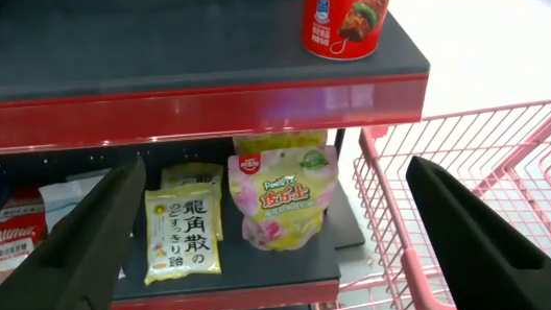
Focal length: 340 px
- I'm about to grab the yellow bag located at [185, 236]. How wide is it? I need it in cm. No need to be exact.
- About 13 centimetres.
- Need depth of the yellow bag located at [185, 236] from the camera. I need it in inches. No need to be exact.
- About 26 inches.
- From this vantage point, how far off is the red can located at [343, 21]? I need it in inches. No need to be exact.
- About 10 inches.
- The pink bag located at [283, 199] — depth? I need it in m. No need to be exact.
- About 0.56 metres.
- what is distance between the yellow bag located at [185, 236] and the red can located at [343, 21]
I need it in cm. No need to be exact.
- About 49 centimetres.
